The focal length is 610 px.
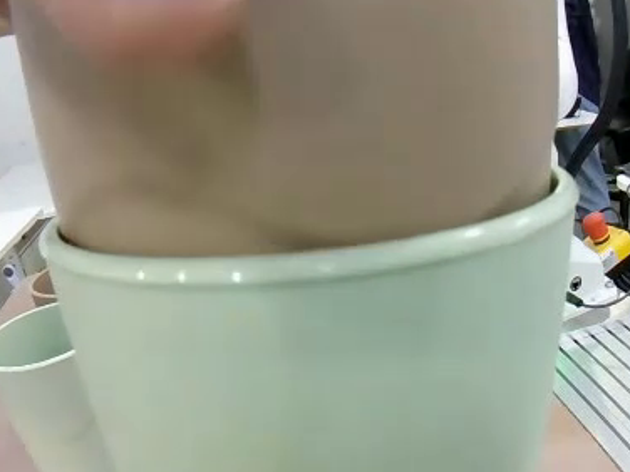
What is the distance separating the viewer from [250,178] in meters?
0.060

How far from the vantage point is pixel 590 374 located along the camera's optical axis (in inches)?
27.83

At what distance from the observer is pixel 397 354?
64 millimetres

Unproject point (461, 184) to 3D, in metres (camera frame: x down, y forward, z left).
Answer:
(-0.006, 0.063, -0.016)

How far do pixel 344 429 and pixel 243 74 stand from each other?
1.58 inches

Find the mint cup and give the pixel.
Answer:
(310,424)

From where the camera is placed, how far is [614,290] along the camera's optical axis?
861 millimetres

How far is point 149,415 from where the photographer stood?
7.1cm

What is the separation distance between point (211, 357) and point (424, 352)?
0.92 inches

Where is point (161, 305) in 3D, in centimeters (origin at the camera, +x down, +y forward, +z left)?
(0.7, 6.3, 1.6)

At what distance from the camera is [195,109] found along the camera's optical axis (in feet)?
0.190

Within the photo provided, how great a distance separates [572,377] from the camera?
2.321 ft

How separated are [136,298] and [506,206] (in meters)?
0.043

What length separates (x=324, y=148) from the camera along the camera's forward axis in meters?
0.059

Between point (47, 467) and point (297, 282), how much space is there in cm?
34.2

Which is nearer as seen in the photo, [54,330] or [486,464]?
[486,464]

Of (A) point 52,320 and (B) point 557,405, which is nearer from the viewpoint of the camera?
(A) point 52,320

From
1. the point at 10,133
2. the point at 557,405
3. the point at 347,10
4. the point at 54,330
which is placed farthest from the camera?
the point at 10,133
